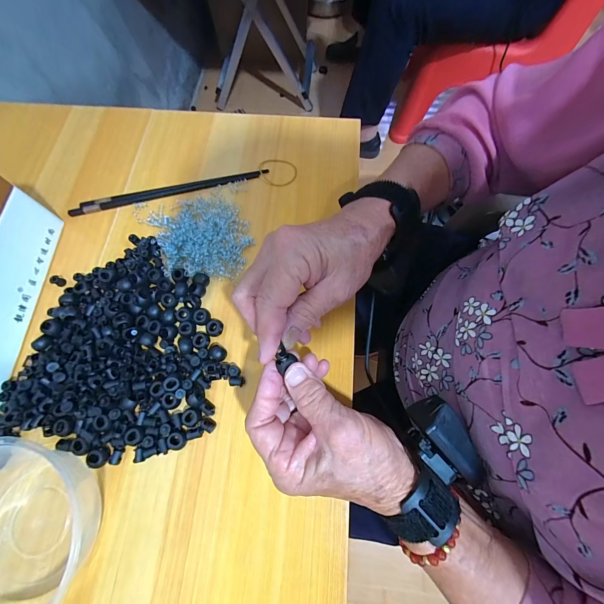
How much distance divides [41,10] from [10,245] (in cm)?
57.4

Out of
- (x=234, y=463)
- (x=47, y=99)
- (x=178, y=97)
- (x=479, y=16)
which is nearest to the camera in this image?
(x=234, y=463)

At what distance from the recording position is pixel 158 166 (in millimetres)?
378

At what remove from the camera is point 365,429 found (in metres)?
0.19

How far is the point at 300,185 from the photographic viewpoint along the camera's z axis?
35.9cm

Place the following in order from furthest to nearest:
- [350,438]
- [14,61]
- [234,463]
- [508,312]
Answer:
[14,61] → [234,463] → [508,312] → [350,438]

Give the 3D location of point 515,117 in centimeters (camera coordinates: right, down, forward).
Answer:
(18.0, -15.6, 23.5)

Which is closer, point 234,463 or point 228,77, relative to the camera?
point 234,463

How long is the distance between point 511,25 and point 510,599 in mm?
1103

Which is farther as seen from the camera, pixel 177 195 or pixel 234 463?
pixel 177 195

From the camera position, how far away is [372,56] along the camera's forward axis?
0.68 meters

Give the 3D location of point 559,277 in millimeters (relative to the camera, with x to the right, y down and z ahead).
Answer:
(181, -17, 196)

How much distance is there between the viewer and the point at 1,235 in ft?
0.95

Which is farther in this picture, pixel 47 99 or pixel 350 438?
pixel 47 99

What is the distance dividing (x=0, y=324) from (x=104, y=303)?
0.314 feet

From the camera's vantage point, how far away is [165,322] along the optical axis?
29.0cm

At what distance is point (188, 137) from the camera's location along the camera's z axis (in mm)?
397

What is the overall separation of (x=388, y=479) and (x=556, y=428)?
11.6 cm

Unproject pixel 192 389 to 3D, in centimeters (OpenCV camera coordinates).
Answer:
(-10.6, 8.4, 27.1)

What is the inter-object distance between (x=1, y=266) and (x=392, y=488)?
1.364 feet

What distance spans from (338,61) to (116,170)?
49.33 inches

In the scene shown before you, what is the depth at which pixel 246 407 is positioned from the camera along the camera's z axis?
272 millimetres

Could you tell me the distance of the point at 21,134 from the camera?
1.284 ft
